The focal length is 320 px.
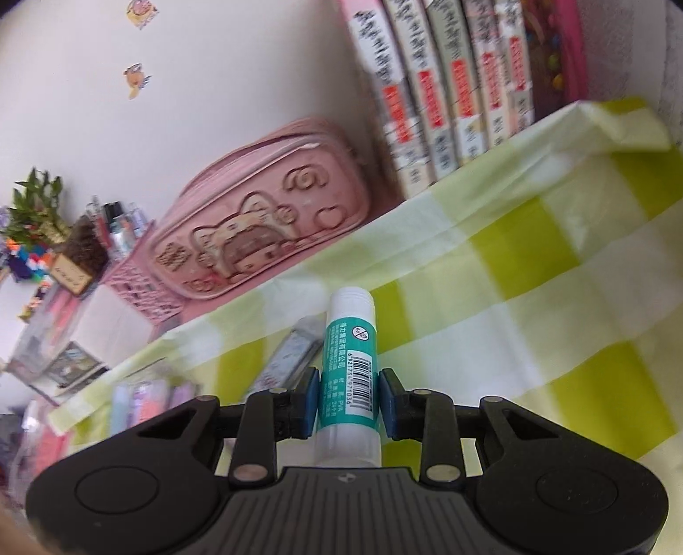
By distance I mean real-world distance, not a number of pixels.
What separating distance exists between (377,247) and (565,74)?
206 mm

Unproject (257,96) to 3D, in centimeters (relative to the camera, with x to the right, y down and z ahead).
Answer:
(-8.3, -18.0, 28.4)

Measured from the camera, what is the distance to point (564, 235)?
0.539 ft

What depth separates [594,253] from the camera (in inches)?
5.89

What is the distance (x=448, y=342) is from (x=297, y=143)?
0.18 m

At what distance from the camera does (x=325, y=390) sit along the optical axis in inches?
4.93

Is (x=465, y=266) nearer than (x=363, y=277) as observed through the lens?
Yes

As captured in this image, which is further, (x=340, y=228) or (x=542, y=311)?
(x=340, y=228)

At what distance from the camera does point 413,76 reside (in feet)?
0.45

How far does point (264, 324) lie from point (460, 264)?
0.16m

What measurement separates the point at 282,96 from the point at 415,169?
192 millimetres

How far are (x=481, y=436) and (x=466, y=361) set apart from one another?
8.4cm

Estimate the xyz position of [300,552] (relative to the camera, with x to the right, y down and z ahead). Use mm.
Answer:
(-6, 38, 34)

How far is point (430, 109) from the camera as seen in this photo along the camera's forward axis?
0.487 feet

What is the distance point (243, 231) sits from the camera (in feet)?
0.91

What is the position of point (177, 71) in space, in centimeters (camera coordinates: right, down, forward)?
(-16.4, -21.0, 25.2)

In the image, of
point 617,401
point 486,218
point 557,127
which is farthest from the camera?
point 486,218

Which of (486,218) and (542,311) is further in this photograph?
(486,218)

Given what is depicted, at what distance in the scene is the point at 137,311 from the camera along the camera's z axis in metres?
0.37

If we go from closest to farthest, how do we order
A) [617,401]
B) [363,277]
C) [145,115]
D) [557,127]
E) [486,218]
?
[617,401] → [557,127] → [486,218] → [363,277] → [145,115]

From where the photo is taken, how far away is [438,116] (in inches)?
5.94

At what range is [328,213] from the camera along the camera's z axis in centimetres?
27.9

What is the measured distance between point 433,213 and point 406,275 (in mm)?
53
